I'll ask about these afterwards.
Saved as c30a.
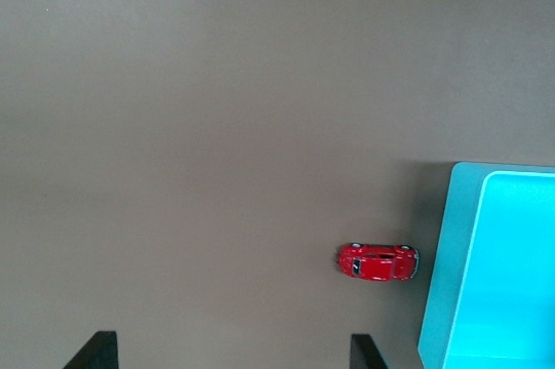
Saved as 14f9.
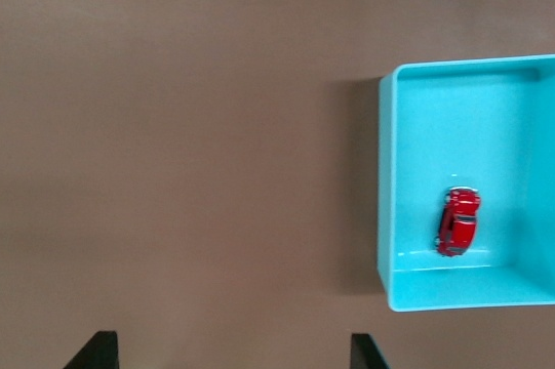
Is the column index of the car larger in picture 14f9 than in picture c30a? yes
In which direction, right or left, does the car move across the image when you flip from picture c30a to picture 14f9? right
